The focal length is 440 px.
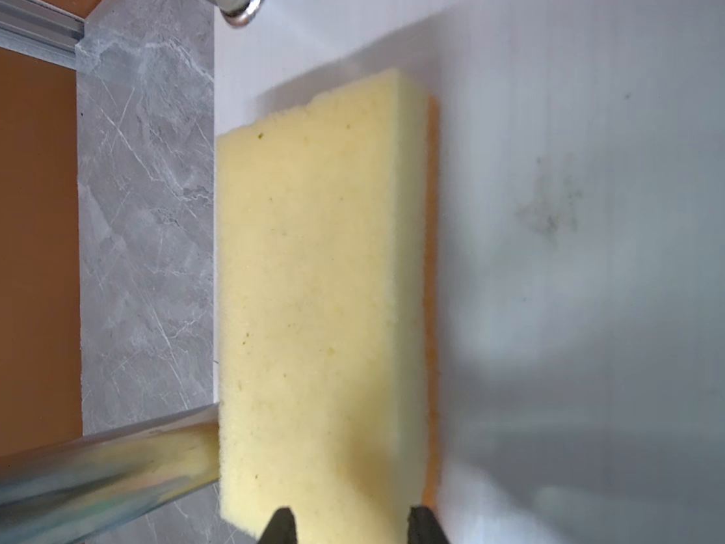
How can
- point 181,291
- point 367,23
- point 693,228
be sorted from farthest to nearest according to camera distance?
point 181,291 → point 367,23 → point 693,228

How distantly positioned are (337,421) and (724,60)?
102 mm

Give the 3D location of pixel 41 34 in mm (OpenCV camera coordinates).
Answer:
(-347, -239, 468)

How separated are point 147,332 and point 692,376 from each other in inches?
14.17

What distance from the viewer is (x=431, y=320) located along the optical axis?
115 mm

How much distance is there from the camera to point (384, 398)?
98 millimetres

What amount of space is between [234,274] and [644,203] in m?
0.106

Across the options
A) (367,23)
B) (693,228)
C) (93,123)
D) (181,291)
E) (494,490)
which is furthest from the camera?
(93,123)

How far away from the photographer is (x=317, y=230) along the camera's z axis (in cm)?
11.2

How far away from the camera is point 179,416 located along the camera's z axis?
0.145 m

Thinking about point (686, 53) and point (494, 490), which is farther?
point (494, 490)

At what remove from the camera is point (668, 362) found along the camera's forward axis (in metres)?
0.084

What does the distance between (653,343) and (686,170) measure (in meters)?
0.031

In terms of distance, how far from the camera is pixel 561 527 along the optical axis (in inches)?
3.74

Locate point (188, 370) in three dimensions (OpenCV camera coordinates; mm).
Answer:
(-127, 67, 314)

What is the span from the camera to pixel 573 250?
0.310 feet

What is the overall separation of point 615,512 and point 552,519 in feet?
0.043

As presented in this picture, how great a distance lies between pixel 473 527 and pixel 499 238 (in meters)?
0.067

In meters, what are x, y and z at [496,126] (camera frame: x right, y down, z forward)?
(0.032, -0.032, 0.105)

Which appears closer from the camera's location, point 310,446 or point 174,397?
point 310,446

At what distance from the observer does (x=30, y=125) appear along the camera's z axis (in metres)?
0.464

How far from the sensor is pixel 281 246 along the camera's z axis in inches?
4.76

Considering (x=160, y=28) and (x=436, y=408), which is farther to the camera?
(x=160, y=28)
